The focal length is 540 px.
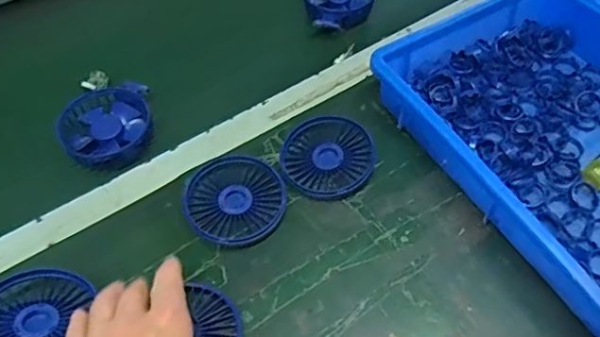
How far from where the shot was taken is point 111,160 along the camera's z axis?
54.3cm

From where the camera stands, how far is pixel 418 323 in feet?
1.408

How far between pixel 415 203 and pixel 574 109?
19.1 cm

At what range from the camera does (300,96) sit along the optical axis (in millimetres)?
573

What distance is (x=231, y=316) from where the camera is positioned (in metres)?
0.422

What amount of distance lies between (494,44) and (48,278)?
47.5 cm

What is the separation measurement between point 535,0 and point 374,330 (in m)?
0.403

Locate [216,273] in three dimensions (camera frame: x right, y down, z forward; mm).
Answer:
(-68, 87, 456)

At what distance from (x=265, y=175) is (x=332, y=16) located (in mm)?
245

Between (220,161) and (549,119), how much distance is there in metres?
0.316

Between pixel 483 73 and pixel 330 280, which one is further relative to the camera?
pixel 483 73

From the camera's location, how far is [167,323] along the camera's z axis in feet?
1.093

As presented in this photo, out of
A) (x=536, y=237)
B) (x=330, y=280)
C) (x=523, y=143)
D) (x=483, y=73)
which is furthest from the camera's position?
(x=483, y=73)

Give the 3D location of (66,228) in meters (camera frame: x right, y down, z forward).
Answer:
(-0.206, 0.053, 0.495)

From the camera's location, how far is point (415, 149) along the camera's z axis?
0.520m

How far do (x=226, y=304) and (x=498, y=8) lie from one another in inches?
16.21

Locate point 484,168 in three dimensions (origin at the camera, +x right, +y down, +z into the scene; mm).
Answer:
(148, 0, 430)

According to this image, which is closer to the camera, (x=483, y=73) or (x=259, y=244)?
(x=259, y=244)

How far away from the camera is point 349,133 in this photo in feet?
1.690

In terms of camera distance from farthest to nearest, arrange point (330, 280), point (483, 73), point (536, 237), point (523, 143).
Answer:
point (483, 73) > point (523, 143) > point (330, 280) > point (536, 237)

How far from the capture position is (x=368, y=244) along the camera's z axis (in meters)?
0.467

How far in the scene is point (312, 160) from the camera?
508 millimetres

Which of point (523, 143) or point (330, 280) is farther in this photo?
point (523, 143)
